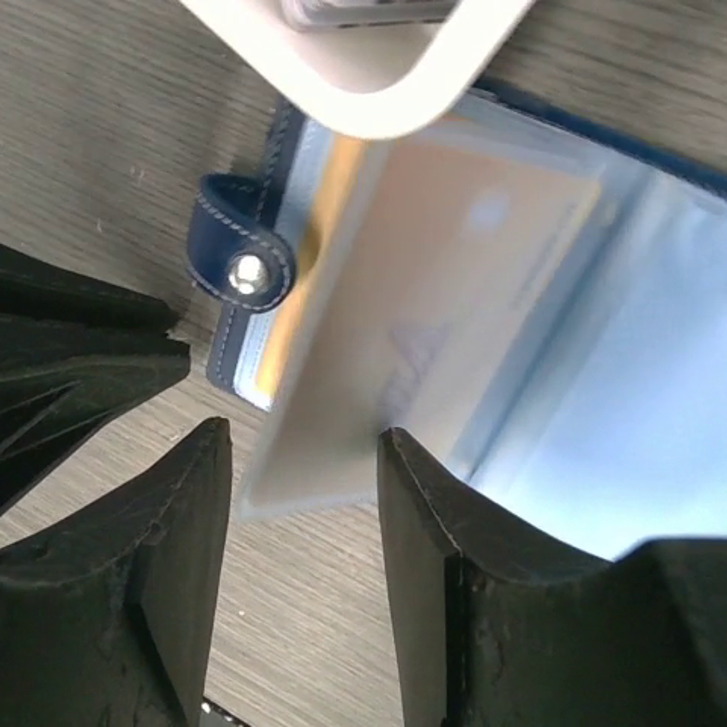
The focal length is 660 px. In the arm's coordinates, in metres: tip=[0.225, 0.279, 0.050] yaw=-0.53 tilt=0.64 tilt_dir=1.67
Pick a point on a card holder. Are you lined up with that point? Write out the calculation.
Card holder: at (692, 386)
Spot straight below the gripper: (323, 417)
Error right in the image ≈ 0.080 m
Error up in the image ≈ 0.012 m
Image right, in the arm's axes = (cos(yaw), sin(yaw)) = (cos(-0.53), sin(-0.53)) = (0.863, -0.506)
Image up, in the arm's axes = (-sin(yaw), cos(yaw)) = (0.506, 0.863)
Move = error right × image right + error up × image up = 0.080 × (0.863, -0.506) + 0.012 × (0.506, 0.863) = (0.075, -0.030) m
New position = tip + move = (0.225, 0.279) + (0.075, -0.030) = (0.300, 0.249) m
Distance to move = √(0.075² + (-0.030)²) = 0.081 m
Lined up (within 0.02 m)? 0.081 ≥ 0.02, so no
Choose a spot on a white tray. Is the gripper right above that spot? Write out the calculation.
White tray: at (371, 79)
Spot straight below the gripper: (323, 417)
Error right in the image ≈ 0.022 m
Error up in the image ≈ 0.075 m
Image right, in the arm's axes = (cos(yaw), sin(yaw)) = (cos(-0.53), sin(-0.53)) = (0.863, -0.506)
Image up, in the arm's axes = (-sin(yaw), cos(yaw)) = (0.506, 0.863)
Move = error right × image right + error up × image up = 0.022 × (0.863, -0.506) + 0.075 × (0.506, 0.863) = (0.057, 0.054) m
New position = tip + move = (0.225, 0.279) + (0.057, 0.054) = (0.282, 0.333) m
Distance to move = √(0.057² + 0.054²) = 0.079 m
Lined up (within 0.02 m)? 0.079 ≥ 0.02, so no
